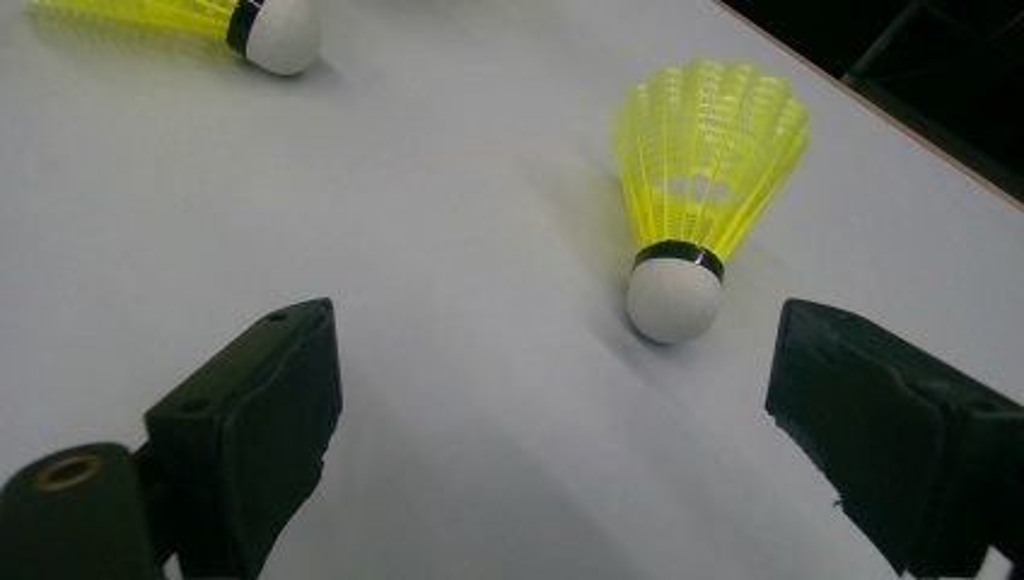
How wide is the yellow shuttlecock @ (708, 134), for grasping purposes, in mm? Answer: My estimate is 48 millimeters.
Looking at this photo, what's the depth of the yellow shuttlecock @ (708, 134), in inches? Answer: Maybe 6.1 inches.
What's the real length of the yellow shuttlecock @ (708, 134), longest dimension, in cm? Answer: Roughly 7.2 centimeters.
